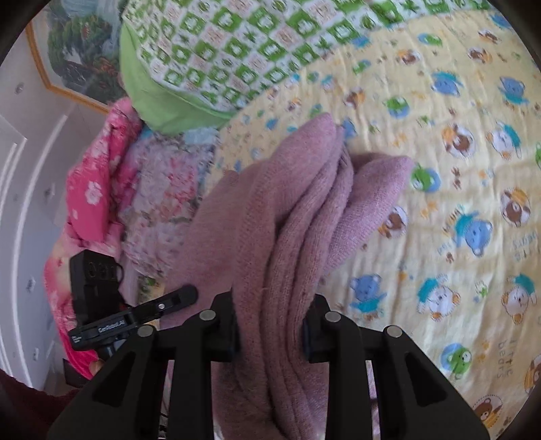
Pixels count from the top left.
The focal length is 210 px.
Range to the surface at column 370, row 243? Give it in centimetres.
I'd estimate 16.0 centimetres.
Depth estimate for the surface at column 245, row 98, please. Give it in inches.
I'd say 15.5 inches.
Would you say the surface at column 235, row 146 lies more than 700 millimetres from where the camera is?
no
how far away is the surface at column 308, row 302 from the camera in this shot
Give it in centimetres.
The camera is 9.2 centimetres from the surface at column 308, row 302.
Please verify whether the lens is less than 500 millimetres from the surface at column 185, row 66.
yes
